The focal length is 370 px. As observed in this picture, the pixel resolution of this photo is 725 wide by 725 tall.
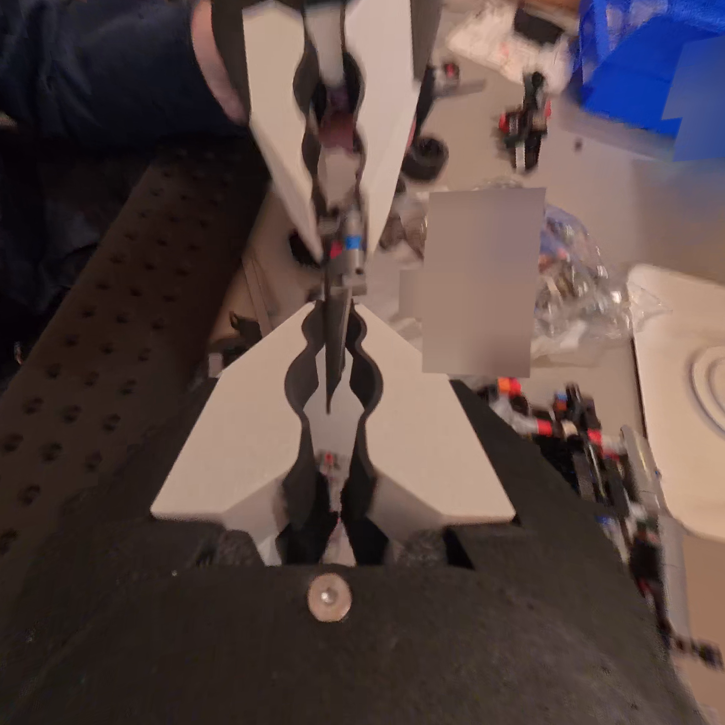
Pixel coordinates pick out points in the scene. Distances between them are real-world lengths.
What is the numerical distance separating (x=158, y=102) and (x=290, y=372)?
299 mm

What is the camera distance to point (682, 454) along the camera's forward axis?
29.2 cm

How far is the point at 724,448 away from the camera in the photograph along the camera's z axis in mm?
302

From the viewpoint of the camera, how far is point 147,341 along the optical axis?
22.0cm

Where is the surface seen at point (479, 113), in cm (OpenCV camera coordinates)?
(12.7, -27.9, 40.6)

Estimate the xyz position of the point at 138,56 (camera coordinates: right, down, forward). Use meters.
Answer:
(-0.164, -0.224, 0.243)

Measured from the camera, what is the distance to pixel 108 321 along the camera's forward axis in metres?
0.220

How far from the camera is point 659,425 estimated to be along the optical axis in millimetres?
298

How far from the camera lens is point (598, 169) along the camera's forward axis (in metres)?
0.406

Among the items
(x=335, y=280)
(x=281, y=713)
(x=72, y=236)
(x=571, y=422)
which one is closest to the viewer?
(x=281, y=713)

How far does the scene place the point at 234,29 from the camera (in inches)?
5.35

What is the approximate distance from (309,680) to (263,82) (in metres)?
0.176

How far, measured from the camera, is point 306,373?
0.335ft

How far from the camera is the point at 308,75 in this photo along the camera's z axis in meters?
0.142

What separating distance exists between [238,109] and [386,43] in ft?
0.601

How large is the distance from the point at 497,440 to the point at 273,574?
52mm

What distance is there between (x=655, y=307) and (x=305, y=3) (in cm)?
31.5

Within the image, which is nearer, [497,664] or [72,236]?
[497,664]

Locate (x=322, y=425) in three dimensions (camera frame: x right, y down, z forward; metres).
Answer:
(-0.028, 0.041, 0.248)

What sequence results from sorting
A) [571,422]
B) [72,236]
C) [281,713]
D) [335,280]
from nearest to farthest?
[281,713]
[335,280]
[571,422]
[72,236]

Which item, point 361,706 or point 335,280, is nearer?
point 361,706

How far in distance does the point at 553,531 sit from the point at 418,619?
30 millimetres

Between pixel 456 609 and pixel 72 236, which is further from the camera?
pixel 72 236
